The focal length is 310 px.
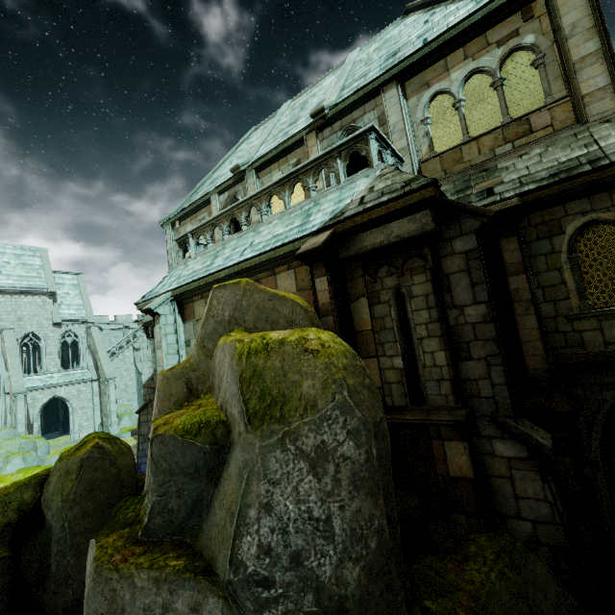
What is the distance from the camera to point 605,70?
6.77m

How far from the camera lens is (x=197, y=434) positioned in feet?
12.6

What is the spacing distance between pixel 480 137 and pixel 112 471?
39.1 feet

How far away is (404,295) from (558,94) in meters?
6.37

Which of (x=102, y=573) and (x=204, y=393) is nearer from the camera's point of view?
(x=102, y=573)

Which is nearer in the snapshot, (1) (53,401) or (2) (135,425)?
(2) (135,425)

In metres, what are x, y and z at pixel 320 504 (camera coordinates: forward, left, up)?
(3.21, -0.14, -2.05)

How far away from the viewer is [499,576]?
12.6 feet

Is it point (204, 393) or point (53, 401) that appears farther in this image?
point (53, 401)

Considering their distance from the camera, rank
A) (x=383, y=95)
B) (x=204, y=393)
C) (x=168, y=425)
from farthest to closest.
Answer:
(x=383, y=95) > (x=204, y=393) > (x=168, y=425)

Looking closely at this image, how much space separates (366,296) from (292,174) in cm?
480

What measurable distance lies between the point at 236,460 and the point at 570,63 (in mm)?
10885

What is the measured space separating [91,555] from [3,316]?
1464 inches

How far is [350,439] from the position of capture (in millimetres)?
3301

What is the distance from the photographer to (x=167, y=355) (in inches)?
414

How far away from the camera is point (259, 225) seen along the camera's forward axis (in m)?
9.93

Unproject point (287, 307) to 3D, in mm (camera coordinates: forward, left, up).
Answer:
(5977, 383, 9)

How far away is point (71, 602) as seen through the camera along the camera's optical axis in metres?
5.15

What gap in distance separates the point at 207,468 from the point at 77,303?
4019cm

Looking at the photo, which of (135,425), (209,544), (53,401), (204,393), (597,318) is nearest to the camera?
(209,544)

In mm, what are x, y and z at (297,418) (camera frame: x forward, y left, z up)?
(3400, 112, -1227)

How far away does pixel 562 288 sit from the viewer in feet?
21.2

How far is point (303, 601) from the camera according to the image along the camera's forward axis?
10.2 ft
